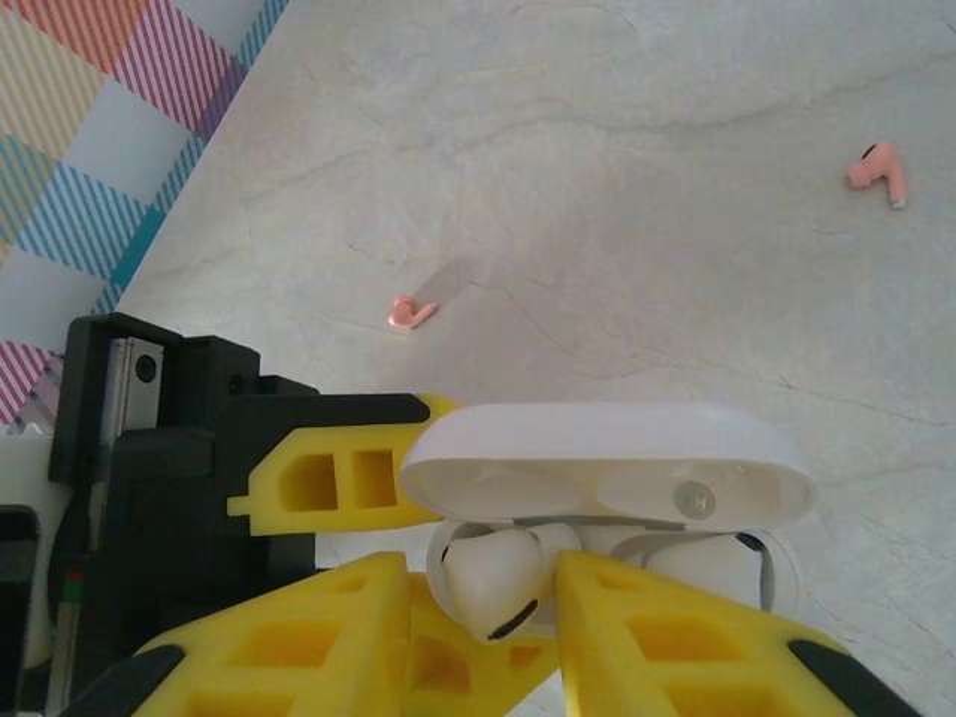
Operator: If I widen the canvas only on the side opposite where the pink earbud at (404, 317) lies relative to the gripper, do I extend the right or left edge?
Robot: right
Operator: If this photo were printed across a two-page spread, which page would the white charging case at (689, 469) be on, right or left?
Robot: right
